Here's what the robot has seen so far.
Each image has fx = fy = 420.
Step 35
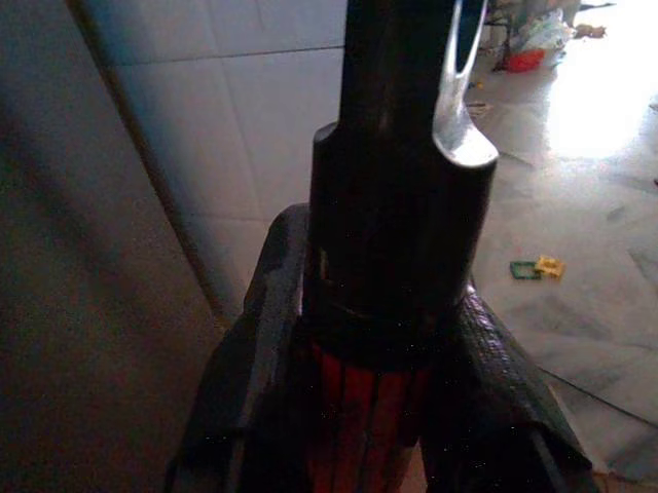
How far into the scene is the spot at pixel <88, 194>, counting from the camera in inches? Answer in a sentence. Measured from the camera, the spot at pixel <88, 194> is 17.4 inches away.
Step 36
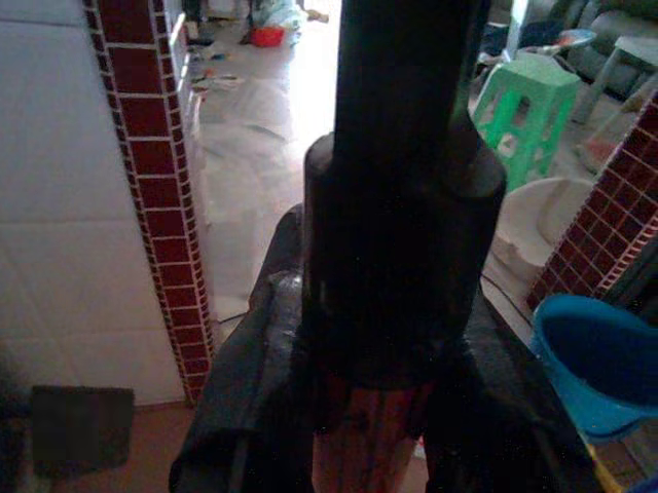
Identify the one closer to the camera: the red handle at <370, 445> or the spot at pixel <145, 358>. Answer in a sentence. Checking the red handle at <370, 445> against the spot at pixel <145, 358>, the one with less depth is the red handle at <370, 445>.
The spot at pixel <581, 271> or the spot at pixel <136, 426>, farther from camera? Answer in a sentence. Measured from the camera, the farther of the spot at pixel <581, 271> and the spot at pixel <136, 426> is the spot at pixel <581, 271>.
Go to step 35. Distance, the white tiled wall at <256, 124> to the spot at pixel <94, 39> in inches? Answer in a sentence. Measured in 3D, the distance from the white tiled wall at <256, 124> to the spot at pixel <94, 39> is 9.6 inches.
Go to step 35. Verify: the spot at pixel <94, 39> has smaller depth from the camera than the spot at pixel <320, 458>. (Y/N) N
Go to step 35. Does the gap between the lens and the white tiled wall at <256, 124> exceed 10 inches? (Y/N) Y
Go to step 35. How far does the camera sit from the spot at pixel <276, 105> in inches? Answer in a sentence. Seen from the camera, the spot at pixel <276, 105> lies at a depth of 19.8 inches.
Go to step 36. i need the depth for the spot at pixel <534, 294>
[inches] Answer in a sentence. The camera sees the spot at pixel <534, 294> at a depth of 44.7 inches.
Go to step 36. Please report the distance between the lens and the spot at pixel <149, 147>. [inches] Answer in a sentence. The distance from the camera to the spot at pixel <149, 147> is 18.7 inches.
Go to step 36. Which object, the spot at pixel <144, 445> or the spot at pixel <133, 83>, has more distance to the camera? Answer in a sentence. Of the spot at pixel <144, 445> and the spot at pixel <133, 83>, the more remote from the camera is the spot at pixel <144, 445>.
